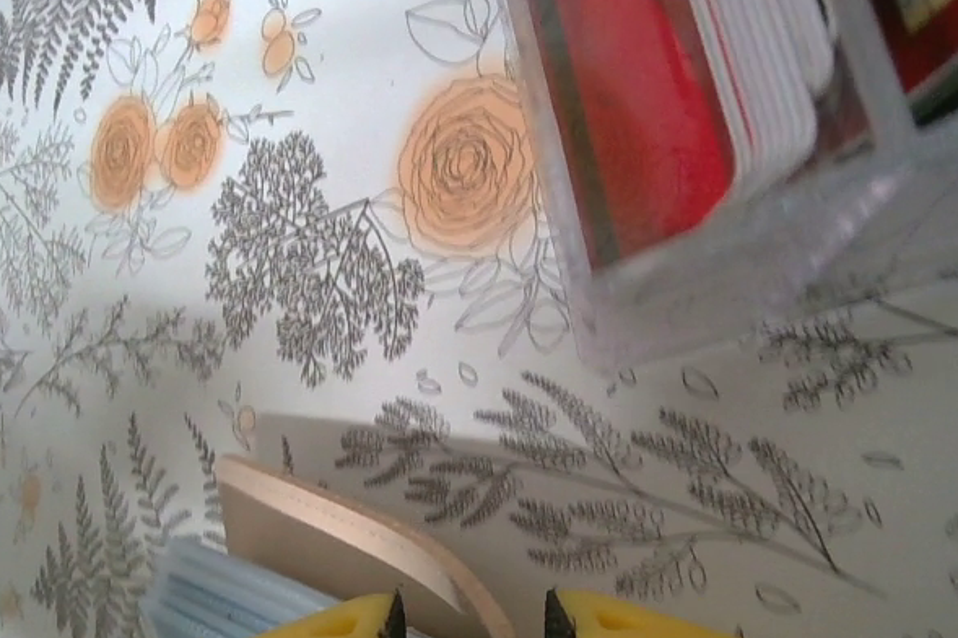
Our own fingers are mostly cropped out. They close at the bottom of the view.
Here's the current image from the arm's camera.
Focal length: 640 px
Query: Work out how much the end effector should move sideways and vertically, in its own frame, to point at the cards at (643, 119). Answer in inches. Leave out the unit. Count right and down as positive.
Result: [0.7, -2.7]
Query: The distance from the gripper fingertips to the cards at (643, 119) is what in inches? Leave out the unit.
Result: 2.8
